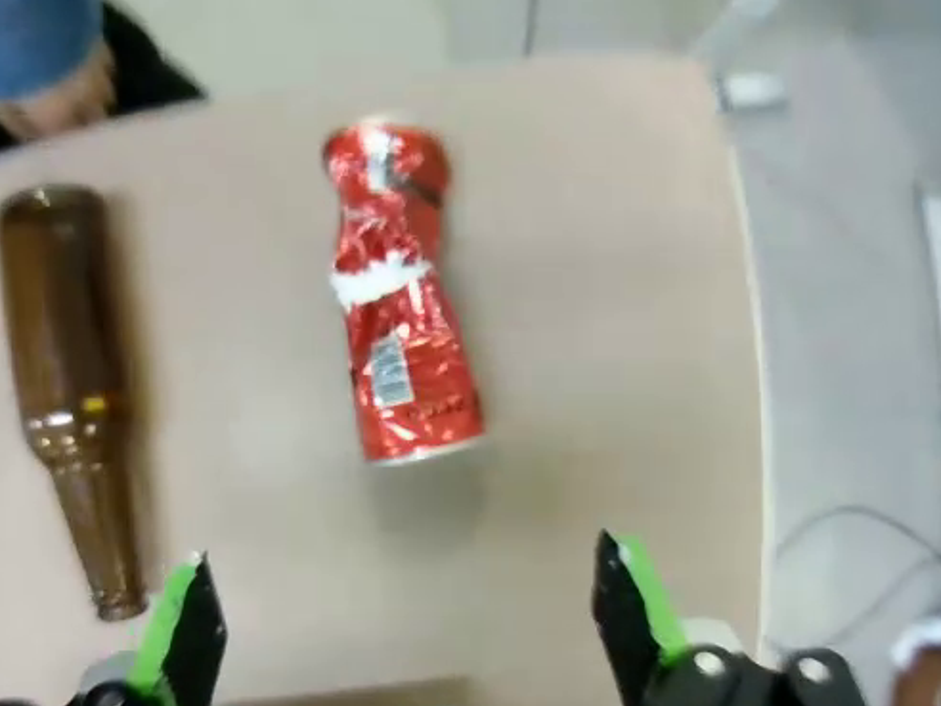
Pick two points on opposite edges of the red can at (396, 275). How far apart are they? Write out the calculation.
Physical size: about 13.0 cm
Opposite edges: (376, 121), (421, 459)
Size in the image = sqrt((421 - 376)^2 + (459 - 121)^2) = 341 px
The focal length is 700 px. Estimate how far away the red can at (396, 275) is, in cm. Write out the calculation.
Depth = focal length * physical size / size in the image = 700 * 13.0 / 341 = 26.7 cm
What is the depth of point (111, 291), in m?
0.296
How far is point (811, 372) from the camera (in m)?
1.103
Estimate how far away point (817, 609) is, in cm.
112.8
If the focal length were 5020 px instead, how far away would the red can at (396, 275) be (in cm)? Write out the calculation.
Depth = focal length * physical size / size in the image = 5020 * 13.0 / 341 = 191.4 cm
